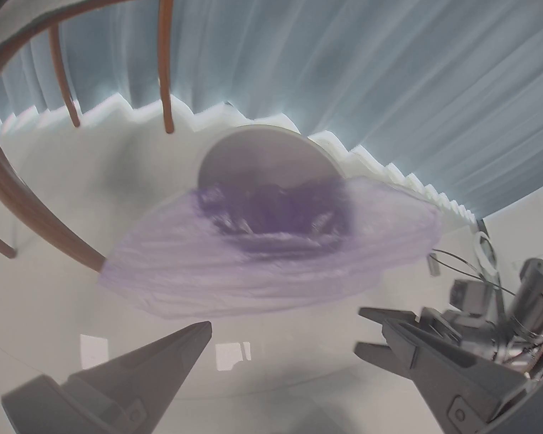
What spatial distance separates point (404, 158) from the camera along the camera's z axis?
2.585 ft

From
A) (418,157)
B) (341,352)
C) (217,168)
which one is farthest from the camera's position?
(418,157)

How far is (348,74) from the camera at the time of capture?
45.4 cm

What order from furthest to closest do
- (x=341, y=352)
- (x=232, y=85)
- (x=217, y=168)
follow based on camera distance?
(x=232, y=85) > (x=341, y=352) > (x=217, y=168)

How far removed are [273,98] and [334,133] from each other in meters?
0.32

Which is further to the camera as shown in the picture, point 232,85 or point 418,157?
point 418,157

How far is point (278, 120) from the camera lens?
713mm

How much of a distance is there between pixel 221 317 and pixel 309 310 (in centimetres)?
22.0

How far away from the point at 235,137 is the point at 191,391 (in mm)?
498

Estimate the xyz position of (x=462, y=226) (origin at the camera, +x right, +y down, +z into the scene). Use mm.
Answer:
(1449, 36, 971)

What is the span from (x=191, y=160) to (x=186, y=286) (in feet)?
1.12

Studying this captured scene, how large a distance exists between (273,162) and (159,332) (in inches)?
16.59

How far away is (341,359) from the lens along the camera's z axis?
1.254ft

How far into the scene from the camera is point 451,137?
0.56 m

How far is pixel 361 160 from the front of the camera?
2.671 feet

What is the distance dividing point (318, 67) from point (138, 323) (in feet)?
2.71

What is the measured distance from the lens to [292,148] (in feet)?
1.08

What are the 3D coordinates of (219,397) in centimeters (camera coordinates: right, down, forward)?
(-12.7, 38.5, 28.7)

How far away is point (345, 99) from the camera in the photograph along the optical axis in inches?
22.79

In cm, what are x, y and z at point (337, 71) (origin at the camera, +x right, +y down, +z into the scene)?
(18.8, -45.2, 46.6)

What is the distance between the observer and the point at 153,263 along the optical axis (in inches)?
14.03

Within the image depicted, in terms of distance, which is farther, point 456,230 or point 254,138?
point 456,230
